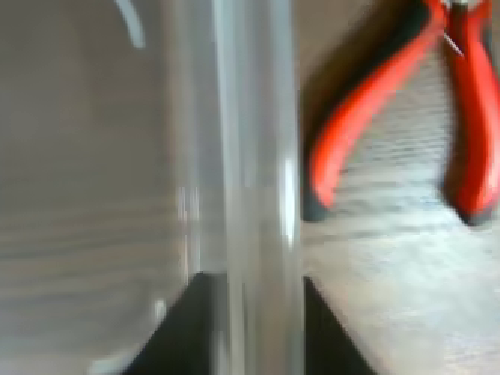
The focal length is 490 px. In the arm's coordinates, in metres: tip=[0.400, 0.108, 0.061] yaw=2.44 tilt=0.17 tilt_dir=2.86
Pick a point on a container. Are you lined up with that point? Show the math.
Container: at (35, 137)
Going straight down, the gripper lands at: (212, 144)
Gap right in the picture: about -0.055 m
Gap up in the picture: about 0.007 m
Picture right, in the arm's axes = (cos(yaw), sin(yaw)) = (cos(2.44), sin(2.44)) = (-0.764, 0.645)
Picture up, in the arm's axes = (-sin(yaw), cos(yaw)) = (-0.645, -0.764)
Move = gap right * picture right + gap up * picture up = -0.055 * (-0.764, 0.645) + 0.007 * (-0.645, -0.764) = (0.038, -0.041) m
Goal = tip + move = (0.400, 0.108) + (0.038, -0.041) = (0.438, 0.067) m
Distance to move = sqrt(0.038^2 + (-0.041)^2) = 0.056 m
Lined up (within 0.02 m)? 0.056 >= 0.02, so no
